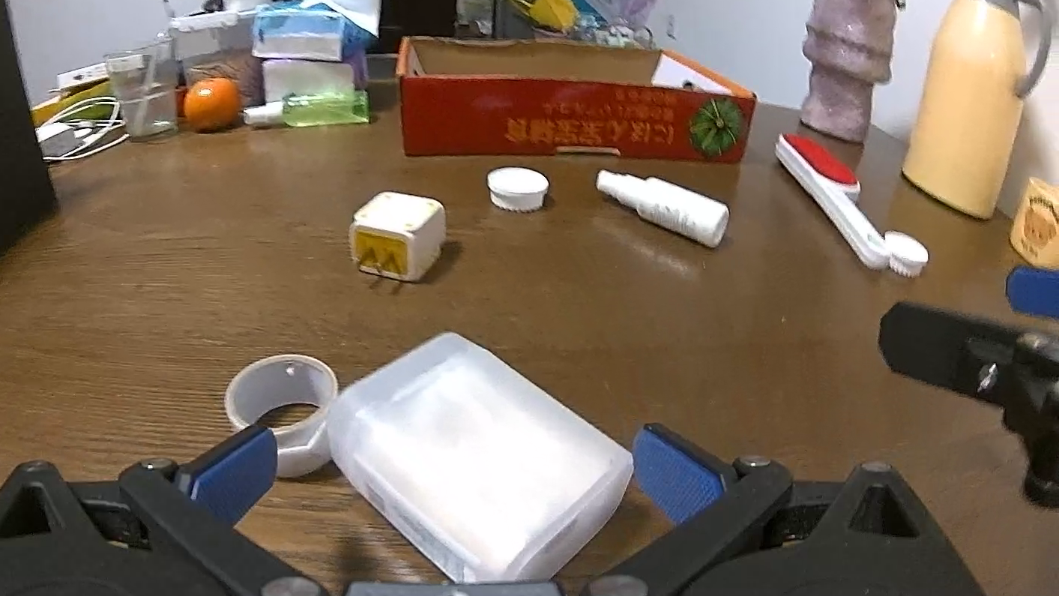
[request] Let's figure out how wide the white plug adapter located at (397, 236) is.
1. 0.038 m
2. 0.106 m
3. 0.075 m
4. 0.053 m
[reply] 4.
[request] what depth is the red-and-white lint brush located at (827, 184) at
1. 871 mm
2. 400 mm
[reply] 2.
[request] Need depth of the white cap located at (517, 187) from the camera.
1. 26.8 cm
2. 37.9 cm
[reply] 2.
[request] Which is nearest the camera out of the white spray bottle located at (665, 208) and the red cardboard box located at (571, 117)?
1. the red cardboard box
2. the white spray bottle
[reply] 2.
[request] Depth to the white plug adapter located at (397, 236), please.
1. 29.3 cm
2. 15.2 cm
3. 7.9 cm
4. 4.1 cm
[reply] 1.
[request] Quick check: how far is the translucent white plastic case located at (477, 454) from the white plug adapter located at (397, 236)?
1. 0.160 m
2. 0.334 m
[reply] 1.
